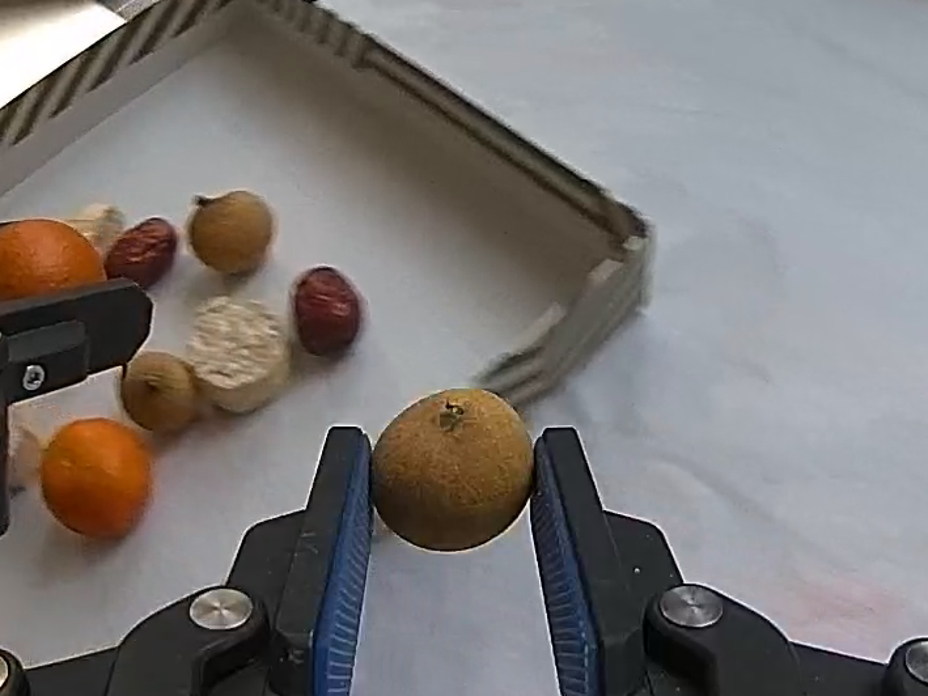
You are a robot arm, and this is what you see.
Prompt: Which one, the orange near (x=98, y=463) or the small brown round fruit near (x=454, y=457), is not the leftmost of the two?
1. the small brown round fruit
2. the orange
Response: 1

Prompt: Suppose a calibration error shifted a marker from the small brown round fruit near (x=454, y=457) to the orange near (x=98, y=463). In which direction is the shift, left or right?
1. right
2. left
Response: 2

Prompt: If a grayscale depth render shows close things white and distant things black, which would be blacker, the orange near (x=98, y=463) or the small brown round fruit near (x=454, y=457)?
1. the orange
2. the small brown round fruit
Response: 1

